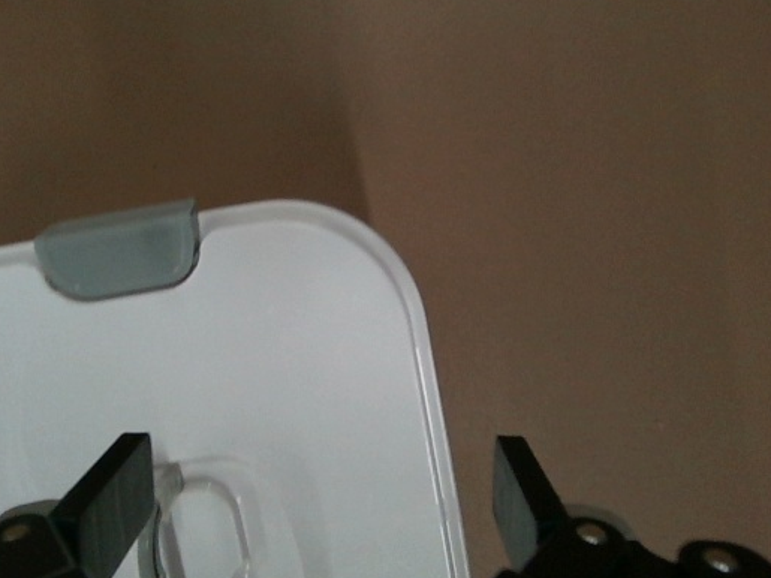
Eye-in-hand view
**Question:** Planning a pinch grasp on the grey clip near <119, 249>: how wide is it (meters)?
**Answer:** 0.033m

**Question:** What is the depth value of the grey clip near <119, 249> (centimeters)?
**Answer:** 22.6cm

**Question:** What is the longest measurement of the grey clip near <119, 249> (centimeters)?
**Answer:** 6.4cm

